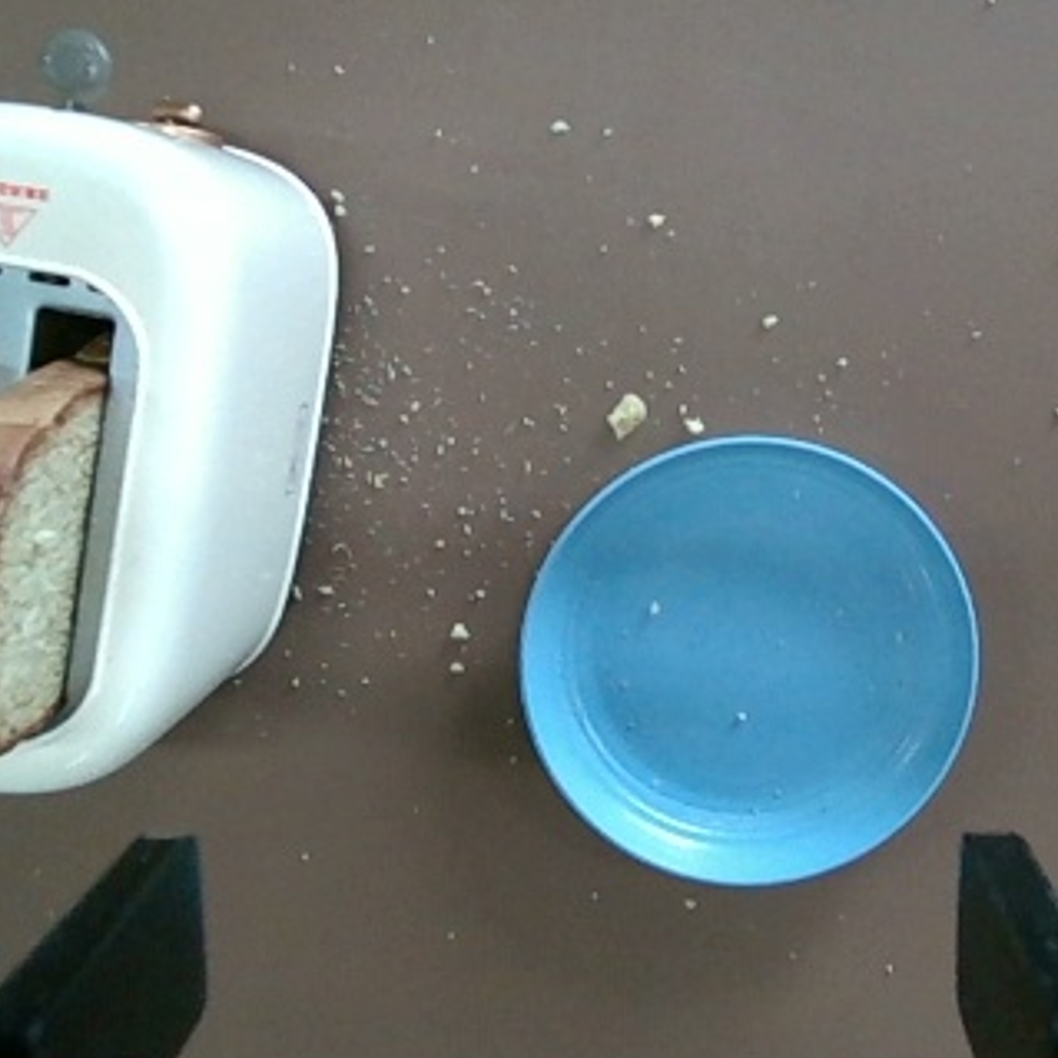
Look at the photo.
Quick one: in the image, is the blue plate at column 754, row 625 right of the bread slice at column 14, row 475 or left of it?
right
Okay, so there's the blue plate at column 754, row 625. Is the bread slice farther from the camera than that, or closer?
closer
If someone slid the blue plate at column 754, row 625 over to the toaster, would it travel up or down in the frame?
up
Answer down or up: on screen, which way is the toaster from the bread slice?
up
Quick one: the blue plate at column 754, row 625 wider than 8 cm? Return a boolean.
true
Taking the blue plate at column 754, row 625 as the fixed target, in which direction, right or left, must the toaster travel within the frame?
right
